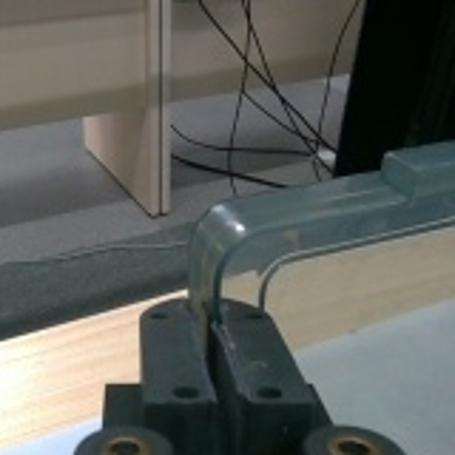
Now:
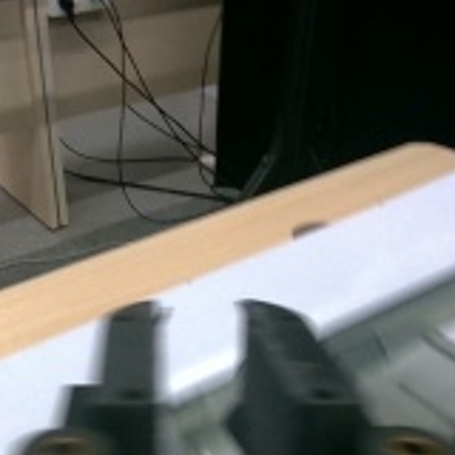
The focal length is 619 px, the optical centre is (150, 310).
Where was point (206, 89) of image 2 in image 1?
[333, 79]
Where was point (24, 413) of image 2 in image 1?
out of view
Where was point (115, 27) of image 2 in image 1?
[243, 5]
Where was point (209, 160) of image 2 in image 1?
[328, 157]
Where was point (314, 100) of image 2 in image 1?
out of view
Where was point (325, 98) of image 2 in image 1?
out of view
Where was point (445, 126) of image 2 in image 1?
out of view
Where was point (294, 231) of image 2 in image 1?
out of view
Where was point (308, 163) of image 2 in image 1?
hidden
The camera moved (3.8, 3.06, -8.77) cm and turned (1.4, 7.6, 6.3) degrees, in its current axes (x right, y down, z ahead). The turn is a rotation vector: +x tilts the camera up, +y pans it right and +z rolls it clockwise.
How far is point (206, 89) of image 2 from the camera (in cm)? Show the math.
In image 1: (333, 79)
Lens distortion: small
With the camera's turn undone = (333, 79) rotated by (-1.4, -7.6, -6.3) degrees = (221, 88)
Disparity in x = 221 - 206 = 15 px
Pixels from centre = 221 - 150 = 71 px
Depth = (focal length * move right - pixels from centre * move ahead) / disparity = (619 * 3.8 - 71 * (-8.77)) / 15 = (2352.2 - (-622.67)) / 15 = 2974.87 / 15 = 198.3 cm
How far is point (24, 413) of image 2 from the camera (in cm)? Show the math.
In image 1: out of view, so can't triangulate
Depth ~ 33.1 cm
